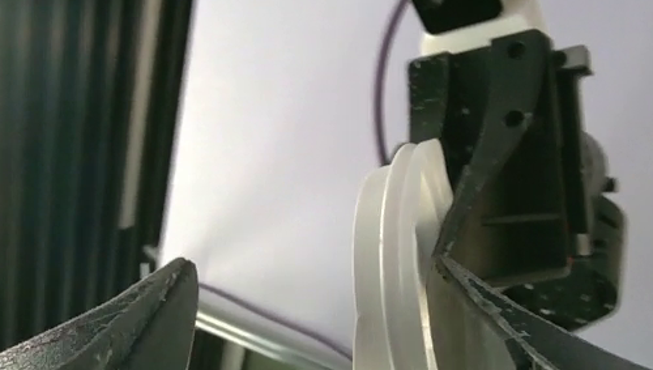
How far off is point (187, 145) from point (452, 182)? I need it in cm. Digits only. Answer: 77
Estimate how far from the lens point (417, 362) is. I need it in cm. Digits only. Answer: 17
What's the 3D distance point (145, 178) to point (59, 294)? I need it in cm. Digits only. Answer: 70
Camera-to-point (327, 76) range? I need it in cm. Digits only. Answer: 84
